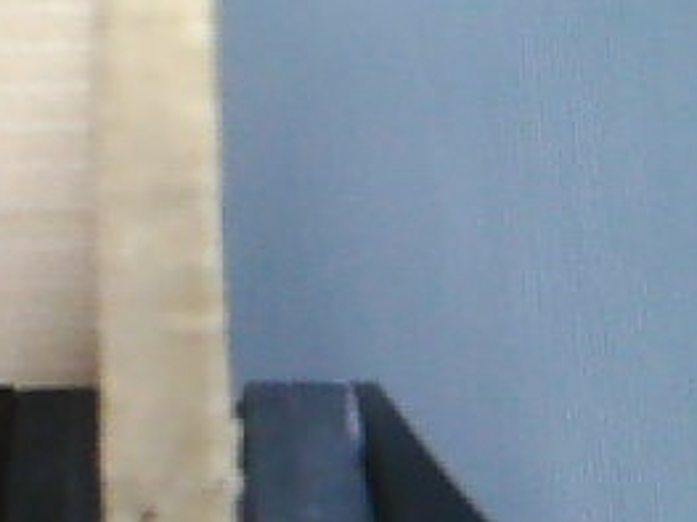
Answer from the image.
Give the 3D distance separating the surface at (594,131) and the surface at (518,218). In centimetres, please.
about 3.7 centimetres
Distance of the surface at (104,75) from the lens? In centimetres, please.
about 7.4 centimetres
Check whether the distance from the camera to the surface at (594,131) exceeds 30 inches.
no
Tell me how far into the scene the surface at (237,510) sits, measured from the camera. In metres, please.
about 0.085 metres
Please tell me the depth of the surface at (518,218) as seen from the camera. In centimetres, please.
about 42.1 centimetres
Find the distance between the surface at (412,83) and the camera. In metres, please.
about 0.414 metres
